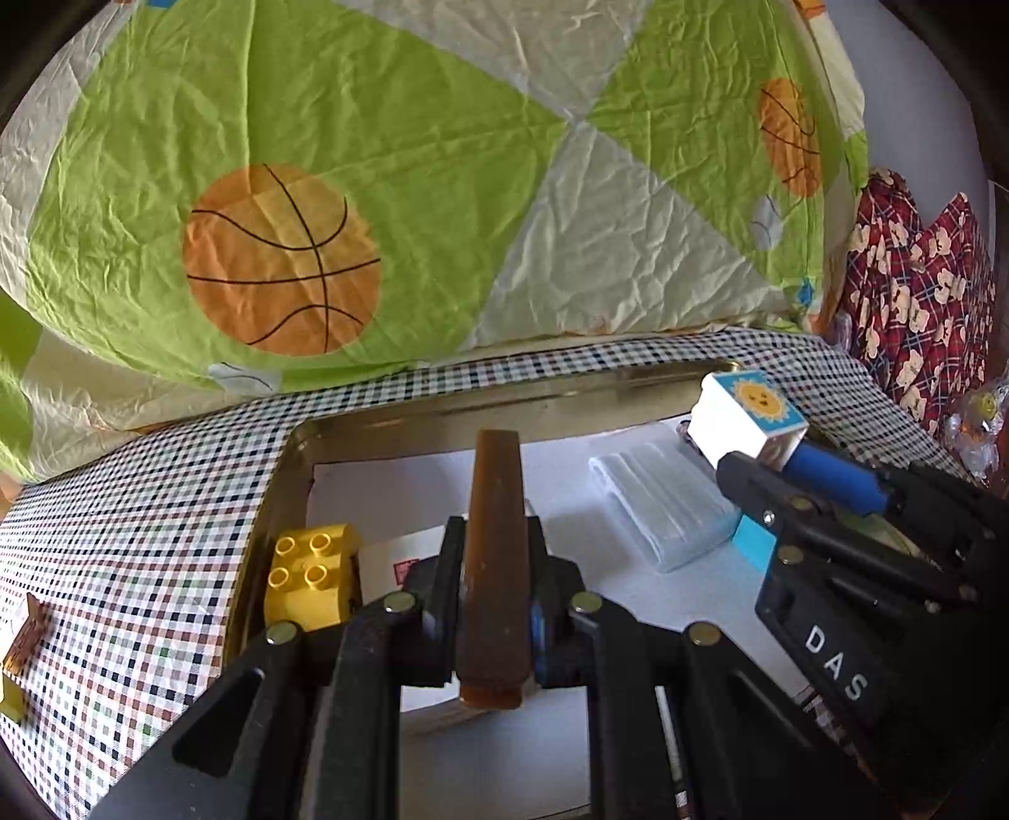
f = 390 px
Moving the center of a region of interest from the brown comb at (x=492, y=636) over to the yellow studded plastic brick at (x=313, y=590), is the horizontal move to the left or right?
Answer:
Left.
If every pixel's x is replaced by image width minus x, does the brown comb at (x=492, y=636) then sit to the right or left of the yellow studded plastic brick at (x=313, y=590)?
Answer:
Left.
